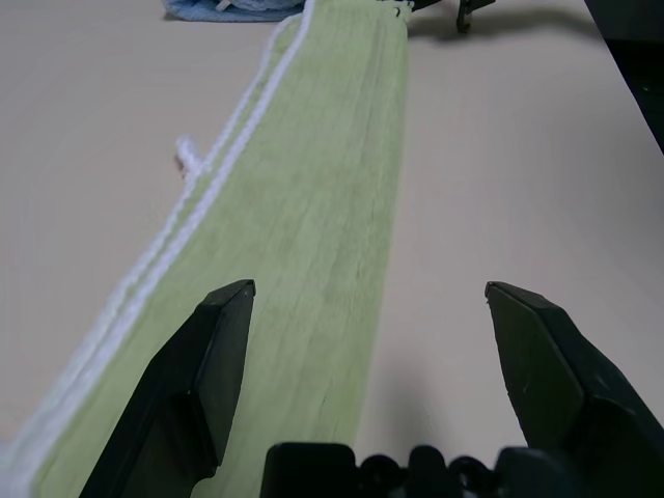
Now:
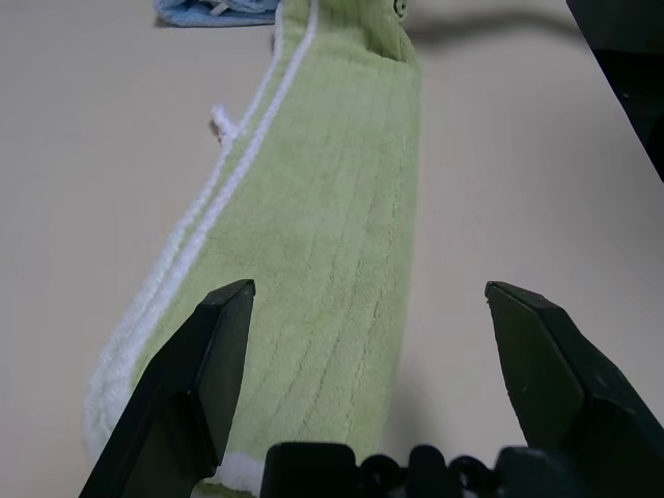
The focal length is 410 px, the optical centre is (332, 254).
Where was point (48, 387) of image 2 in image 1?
out of view
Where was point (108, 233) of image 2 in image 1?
[58, 278]
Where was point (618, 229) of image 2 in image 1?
[639, 297]
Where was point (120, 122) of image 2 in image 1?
[95, 141]
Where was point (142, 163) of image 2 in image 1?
[109, 192]
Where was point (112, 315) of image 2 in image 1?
[45, 382]
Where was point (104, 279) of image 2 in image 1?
[44, 335]
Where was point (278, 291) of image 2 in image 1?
hidden
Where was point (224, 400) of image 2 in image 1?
on the gripper
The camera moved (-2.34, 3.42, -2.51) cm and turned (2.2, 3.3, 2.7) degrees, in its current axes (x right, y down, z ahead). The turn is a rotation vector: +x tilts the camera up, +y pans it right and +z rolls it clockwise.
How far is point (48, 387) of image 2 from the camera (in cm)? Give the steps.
Match in image 1: out of view, so can't triangulate
Depth ~ 15.1 cm
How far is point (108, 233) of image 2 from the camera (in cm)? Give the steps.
Match in image 1: (58, 278)
Lens distortion: small
Corrected for the turn = (58, 278) rotated by (-2.2, -3.3, -2.7) degrees = (23, 309)
Shift in x = 23 - 108 = -85 px
Pixels from centre = 23 - 332 = -309 px
Depth = (focal length * move right - pixels from centre * move ahead) / shift = (410 * (-2.34) - (-309) * (-2.51)) / (-85) = (-959.4 - 775.59) / (-85) = -1734.99 / (-85) = 20.4 cm
